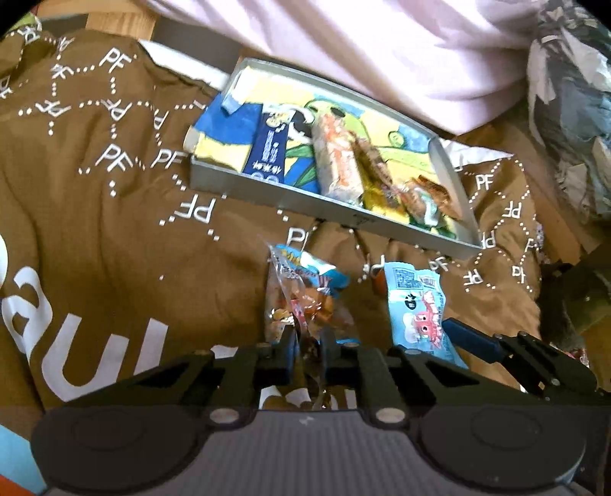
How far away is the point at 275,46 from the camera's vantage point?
307 millimetres

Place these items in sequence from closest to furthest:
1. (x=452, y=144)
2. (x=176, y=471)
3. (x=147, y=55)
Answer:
(x=176, y=471)
(x=147, y=55)
(x=452, y=144)

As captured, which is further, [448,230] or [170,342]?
[448,230]

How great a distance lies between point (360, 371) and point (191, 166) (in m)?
0.206

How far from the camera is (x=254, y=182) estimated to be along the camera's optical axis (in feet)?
0.754

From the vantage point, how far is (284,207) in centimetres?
25.9

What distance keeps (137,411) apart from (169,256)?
0.515 ft

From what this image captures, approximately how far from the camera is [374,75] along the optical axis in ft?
1.161

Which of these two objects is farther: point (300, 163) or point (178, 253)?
point (300, 163)

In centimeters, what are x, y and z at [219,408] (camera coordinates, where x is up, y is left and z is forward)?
(-3.5, 2.2, 6.1)

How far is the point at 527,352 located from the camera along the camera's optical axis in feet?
0.481

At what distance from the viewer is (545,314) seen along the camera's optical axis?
30.8 cm

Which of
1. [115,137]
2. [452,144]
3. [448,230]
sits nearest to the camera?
[115,137]

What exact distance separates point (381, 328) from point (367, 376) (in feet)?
0.561

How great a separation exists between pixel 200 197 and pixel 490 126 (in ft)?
2.016

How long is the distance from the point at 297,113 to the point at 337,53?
115 millimetres

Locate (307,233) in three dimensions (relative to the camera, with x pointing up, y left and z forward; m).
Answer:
(0.029, 0.000, 0.265)

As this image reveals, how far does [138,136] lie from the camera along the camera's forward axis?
21.5cm

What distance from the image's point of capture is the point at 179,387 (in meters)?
0.067

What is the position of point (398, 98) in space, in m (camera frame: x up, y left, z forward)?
(0.275, -0.149, 0.392)

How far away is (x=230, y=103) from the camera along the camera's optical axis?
0.284 meters

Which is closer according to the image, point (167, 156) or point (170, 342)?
point (170, 342)

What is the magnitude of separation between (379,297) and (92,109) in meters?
0.332
